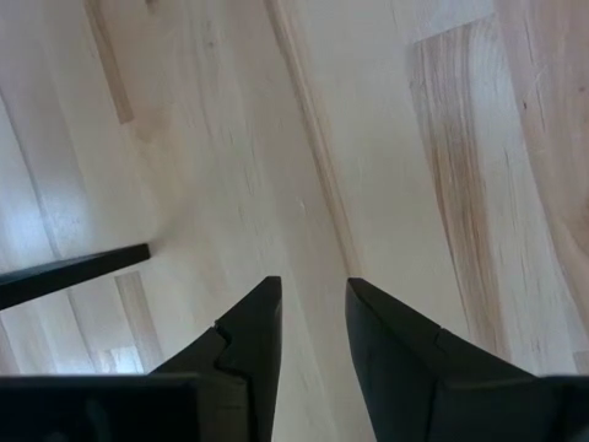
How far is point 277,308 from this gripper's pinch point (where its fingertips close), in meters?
0.024

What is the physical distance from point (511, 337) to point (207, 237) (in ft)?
0.645

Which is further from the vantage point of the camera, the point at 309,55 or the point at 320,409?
the point at 320,409

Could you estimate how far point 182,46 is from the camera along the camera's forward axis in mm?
258

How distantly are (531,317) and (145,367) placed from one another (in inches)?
10.58

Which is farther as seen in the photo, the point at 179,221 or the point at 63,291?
the point at 63,291

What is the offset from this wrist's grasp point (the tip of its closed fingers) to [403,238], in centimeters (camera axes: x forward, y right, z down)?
(12.9, 5.9, -1.0)

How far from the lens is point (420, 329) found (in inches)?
2.93

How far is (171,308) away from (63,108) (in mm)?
171

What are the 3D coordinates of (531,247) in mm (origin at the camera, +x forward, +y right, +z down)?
(221, 129, 14)

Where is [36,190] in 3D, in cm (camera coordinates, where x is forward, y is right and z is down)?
(30.9, -20.8, -2.4)

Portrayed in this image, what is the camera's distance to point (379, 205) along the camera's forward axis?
0.239 m

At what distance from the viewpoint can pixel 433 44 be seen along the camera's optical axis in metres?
0.219

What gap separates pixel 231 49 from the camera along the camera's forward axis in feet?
0.820

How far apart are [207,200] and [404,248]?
131mm

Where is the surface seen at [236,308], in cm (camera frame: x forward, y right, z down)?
(8.4, -1.2, 1.9)

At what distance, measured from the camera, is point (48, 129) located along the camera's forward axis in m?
0.297

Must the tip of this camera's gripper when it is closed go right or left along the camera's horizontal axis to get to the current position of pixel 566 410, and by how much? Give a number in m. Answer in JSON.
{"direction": "right", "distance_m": 0.019}

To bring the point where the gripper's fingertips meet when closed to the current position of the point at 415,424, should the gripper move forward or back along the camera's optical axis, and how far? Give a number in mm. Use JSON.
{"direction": "back", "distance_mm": 44}

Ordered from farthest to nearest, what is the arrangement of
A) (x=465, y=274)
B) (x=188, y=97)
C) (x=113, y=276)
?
(x=113, y=276)
(x=188, y=97)
(x=465, y=274)

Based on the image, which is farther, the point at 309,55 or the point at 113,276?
the point at 113,276

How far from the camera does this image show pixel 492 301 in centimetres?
23.0

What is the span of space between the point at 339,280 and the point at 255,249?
0.192 ft

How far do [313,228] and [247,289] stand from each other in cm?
6.3

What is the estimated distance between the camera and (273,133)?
250 mm

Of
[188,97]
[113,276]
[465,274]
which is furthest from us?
[113,276]

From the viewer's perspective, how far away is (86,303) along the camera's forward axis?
0.311 m
